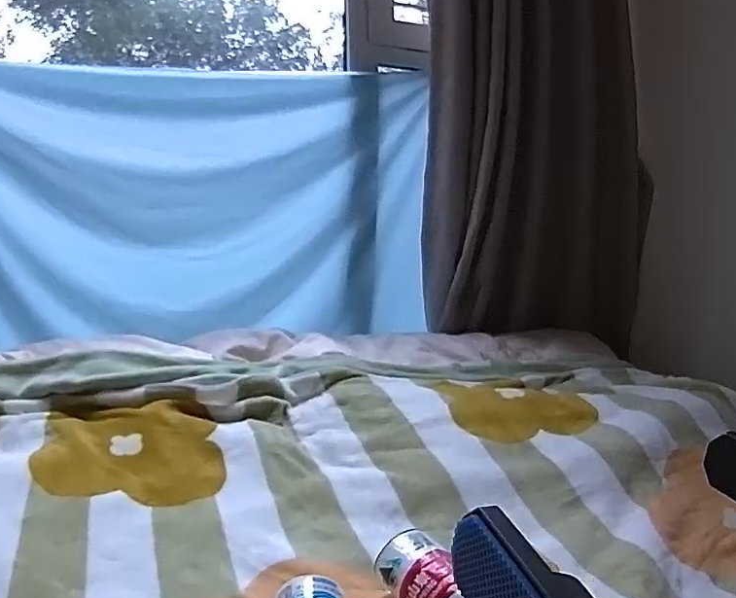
Operator: Along the viewing direction, how far away is point (x=606, y=154)?
[A] 47.2 centimetres
[B] 140.8 centimetres
[C] 81.5 centimetres
Robot: B
Operator: Give me the range from the camera to point (x=682, y=113).
[A] 210.7 centimetres
[B] 125.9 centimetres
Robot: B
Operator: Could you estimate how far point (x=168, y=101) is from the camera?
[A] 117.5 centimetres
[B] 62.8 centimetres
Robot: A
Operator: Distance of point (x=296, y=338) from the lens?
[A] 51.2 centimetres
[B] 110.7 centimetres
Robot: B
Operator: Estimate how far from the lens point (x=181, y=98) is.
[A] 62.3 centimetres
[B] 118.5 centimetres
[C] 225.5 centimetres
[D] 32.7 centimetres
Robot: B
Operator: Estimate the distance between the camera and point (x=436, y=90).
[A] 1012.0 centimetres
[B] 255.4 centimetres
[C] 128.3 centimetres
[D] 508.4 centimetres
Robot: C
Operator: So how far is point (x=296, y=338) from point (x=128, y=83)?
[A] 63.7 centimetres
[B] 6.9 centimetres
[C] 14.4 centimetres
[D] 30.3 centimetres
Robot: A
Operator: Tell me the distance from the viewpoint to point (x=128, y=83).
[A] 180.7 centimetres
[B] 71.0 centimetres
[C] 113.3 centimetres
[D] 44.5 centimetres
Robot: C
